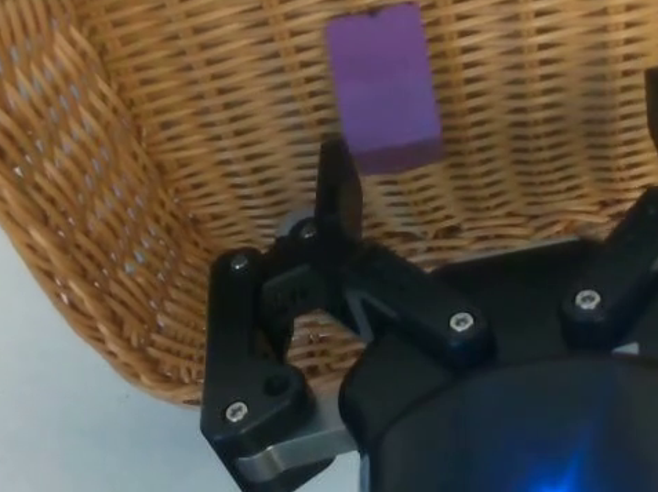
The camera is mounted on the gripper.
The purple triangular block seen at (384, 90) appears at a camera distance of 10.2 inches.
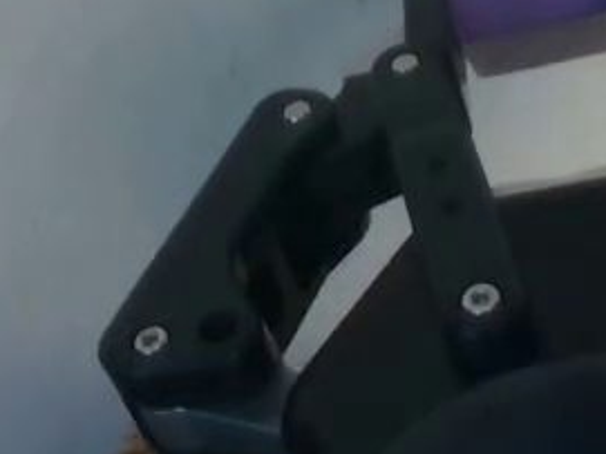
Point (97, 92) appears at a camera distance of 13.0 inches.
